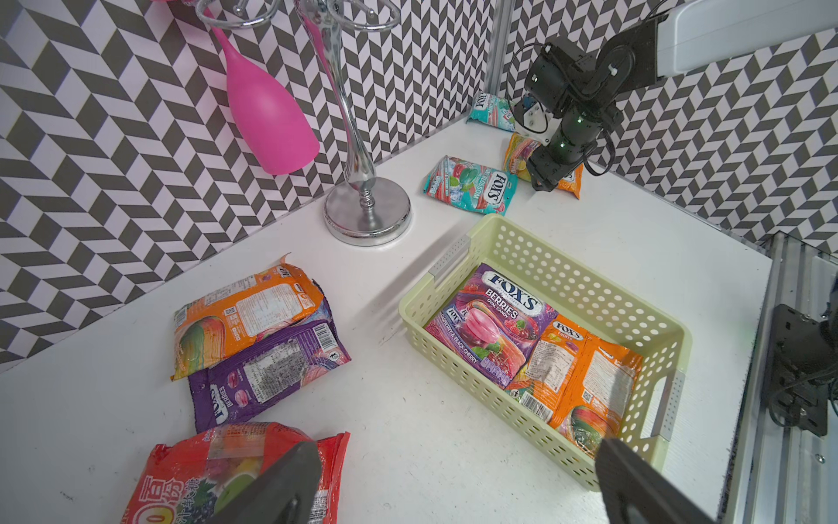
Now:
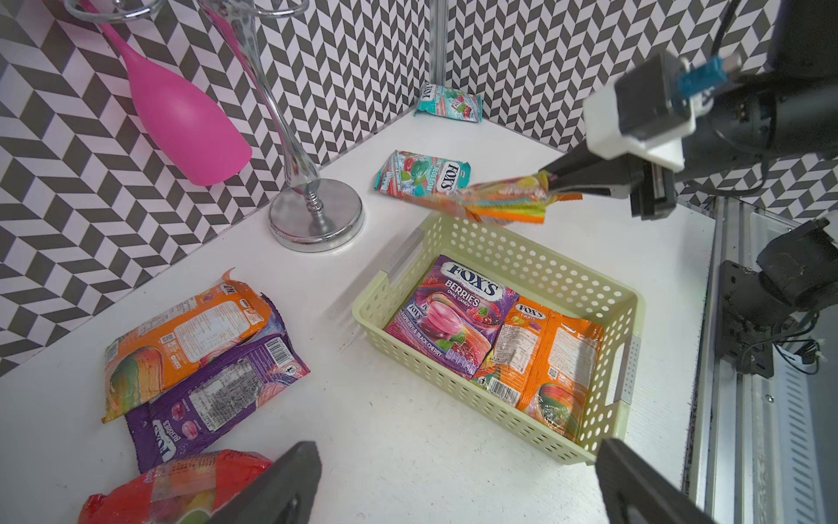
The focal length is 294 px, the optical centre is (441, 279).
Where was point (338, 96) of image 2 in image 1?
[398, 99]
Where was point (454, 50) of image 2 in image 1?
[512, 62]
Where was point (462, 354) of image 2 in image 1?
[497, 364]
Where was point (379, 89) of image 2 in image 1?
[435, 95]
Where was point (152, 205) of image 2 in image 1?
[226, 187]
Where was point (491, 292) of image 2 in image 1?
[530, 307]
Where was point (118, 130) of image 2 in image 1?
[208, 118]
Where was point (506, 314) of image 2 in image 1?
[544, 330]
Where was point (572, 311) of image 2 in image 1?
[611, 336]
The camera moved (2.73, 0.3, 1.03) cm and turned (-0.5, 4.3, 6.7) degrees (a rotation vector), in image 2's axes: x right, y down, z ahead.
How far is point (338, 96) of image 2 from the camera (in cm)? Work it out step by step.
Match in image 1: (398, 99)
Lens distortion: small, but non-square pixels can throw off triangulation
Depth by eye ≈ 54.9 cm
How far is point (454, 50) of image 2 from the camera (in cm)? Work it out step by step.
Match in image 1: (512, 62)
Lens distortion: small, but non-square pixels can throw off triangulation
Depth by eye ≈ 70.0 cm
